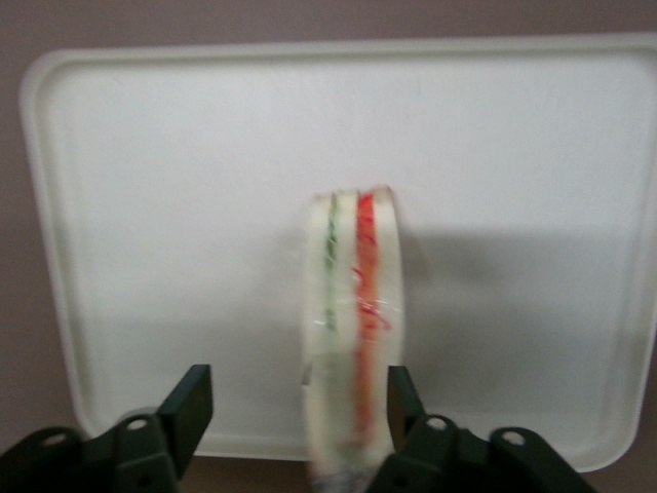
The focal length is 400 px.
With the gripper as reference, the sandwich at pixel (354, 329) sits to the right.
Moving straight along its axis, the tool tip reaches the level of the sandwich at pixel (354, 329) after 1.1 inches.
